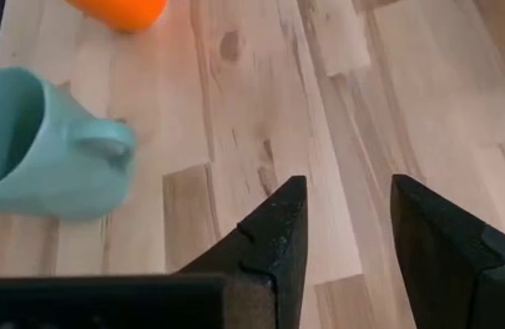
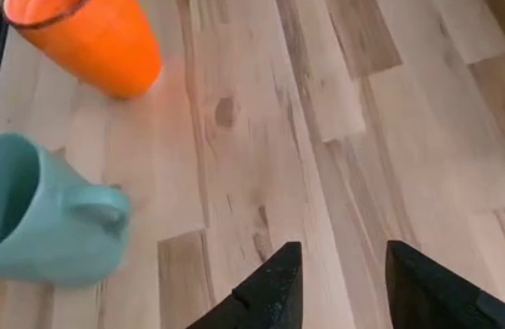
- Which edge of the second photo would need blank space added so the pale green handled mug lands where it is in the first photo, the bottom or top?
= bottom
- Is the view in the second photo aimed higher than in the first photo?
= yes
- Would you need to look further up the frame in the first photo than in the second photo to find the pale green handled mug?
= yes
